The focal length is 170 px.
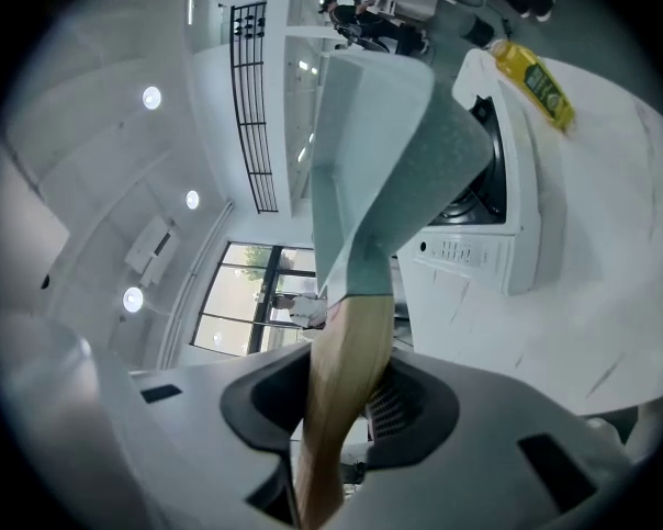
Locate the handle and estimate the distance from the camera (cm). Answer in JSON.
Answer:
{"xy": [345, 388], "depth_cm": 7.0}

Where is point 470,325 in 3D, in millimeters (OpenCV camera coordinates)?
(296, 133, 279)

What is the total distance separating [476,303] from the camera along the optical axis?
0.27 meters

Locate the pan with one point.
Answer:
(384, 147)

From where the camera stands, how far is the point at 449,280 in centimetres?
35.7

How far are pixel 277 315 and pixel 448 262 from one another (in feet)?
15.49

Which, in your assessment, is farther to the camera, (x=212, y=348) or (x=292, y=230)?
(x=292, y=230)

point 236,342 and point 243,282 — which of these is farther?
point 243,282

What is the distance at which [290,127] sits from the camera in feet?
11.41

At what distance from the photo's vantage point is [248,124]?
3.20 metres

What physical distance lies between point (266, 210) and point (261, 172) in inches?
58.33

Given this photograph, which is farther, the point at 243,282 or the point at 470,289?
the point at 243,282

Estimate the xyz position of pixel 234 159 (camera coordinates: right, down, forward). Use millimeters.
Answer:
(-2873, -3042, 3974)

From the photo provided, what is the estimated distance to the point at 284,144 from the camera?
366.7 centimetres

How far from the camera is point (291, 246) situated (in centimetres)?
538.7

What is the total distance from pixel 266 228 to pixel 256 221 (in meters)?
0.54

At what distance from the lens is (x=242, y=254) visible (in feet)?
16.84

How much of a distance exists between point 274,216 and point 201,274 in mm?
3081

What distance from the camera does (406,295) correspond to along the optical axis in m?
0.56
